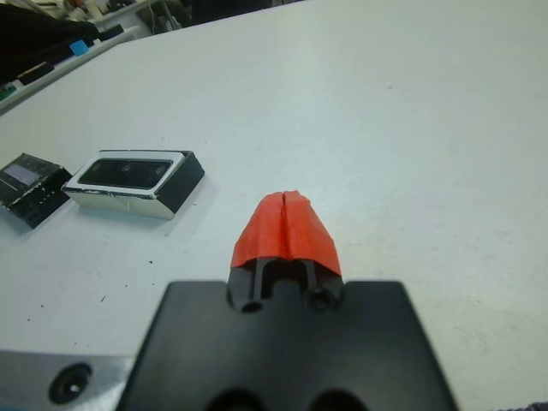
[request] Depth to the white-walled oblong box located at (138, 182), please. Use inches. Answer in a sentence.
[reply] Seen from the camera, the white-walled oblong box located at (138, 182) lies at a depth of 6.9 inches.
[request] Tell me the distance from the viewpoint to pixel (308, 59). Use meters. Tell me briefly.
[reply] The camera is separated from pixel (308, 59) by 0.305 meters.
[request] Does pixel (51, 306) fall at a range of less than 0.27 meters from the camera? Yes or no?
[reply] Yes.
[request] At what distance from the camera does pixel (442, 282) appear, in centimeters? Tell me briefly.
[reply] Along the camera's viewing axis, pixel (442, 282) is 10.6 centimeters out.
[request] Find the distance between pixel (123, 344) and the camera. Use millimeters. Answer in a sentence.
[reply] The estimated depth of pixel (123, 344) from the camera is 120 millimeters.
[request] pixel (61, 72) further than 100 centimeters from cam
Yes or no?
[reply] No.
